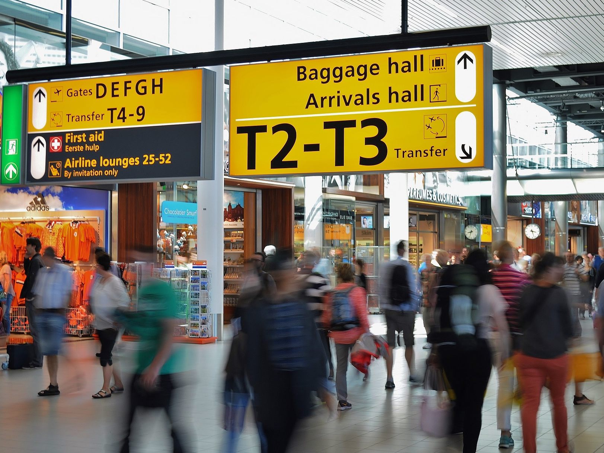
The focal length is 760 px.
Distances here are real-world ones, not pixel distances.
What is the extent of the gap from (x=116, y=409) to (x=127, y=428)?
11.8 feet

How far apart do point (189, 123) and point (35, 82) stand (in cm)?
203

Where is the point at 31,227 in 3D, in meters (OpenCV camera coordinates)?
(-5.79, 0.02, 16.19)

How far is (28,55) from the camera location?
571 inches

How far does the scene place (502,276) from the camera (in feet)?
25.2

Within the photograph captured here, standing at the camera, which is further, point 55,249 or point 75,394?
point 55,249

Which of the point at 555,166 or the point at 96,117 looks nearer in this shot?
the point at 96,117

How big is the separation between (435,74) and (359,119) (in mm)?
827

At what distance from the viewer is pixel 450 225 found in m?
32.3

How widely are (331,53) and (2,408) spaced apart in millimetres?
5830

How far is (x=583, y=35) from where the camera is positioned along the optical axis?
13641mm

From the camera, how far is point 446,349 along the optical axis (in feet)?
20.6

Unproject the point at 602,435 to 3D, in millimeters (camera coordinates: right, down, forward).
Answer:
(3023, 2105, 7621)

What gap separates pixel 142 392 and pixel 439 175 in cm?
2581

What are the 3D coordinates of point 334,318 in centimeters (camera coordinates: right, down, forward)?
(37, 107, 875)

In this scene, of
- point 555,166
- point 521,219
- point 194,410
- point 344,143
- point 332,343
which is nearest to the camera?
point 344,143

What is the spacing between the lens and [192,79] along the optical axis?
7.75m

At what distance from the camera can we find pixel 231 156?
25.6 feet

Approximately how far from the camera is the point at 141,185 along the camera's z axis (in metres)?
16.7

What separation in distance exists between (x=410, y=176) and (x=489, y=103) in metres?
19.4

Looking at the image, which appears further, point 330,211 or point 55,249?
point 330,211

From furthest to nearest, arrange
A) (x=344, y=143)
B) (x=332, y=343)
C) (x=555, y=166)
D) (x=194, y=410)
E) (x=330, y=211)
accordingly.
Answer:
(x=555, y=166), (x=330, y=211), (x=332, y=343), (x=194, y=410), (x=344, y=143)

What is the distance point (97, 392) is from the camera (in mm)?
9820
